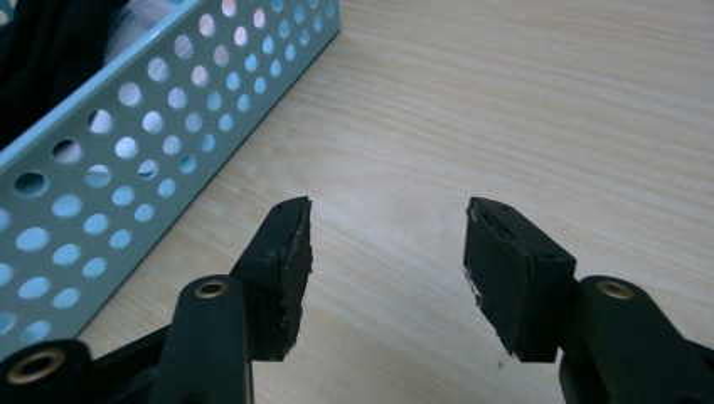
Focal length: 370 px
Prompt: Check: point <96, 207> nearer than 8 centimetres to camera? Yes or no?
Response: no

Prompt: What is the distance between the camera and point <303, 320>?
Response: 15.9 centimetres

Prompt: What depth would a depth sensor at the camera report for point <500, 379>?
Response: 14.0 centimetres

Prompt: distance camera point <181, 74>
Response: 15.4 centimetres

Prompt: For this image, is the camera closer to point <701, 283> or not, when compared with point <564, 32>? Yes or no?
Response: yes

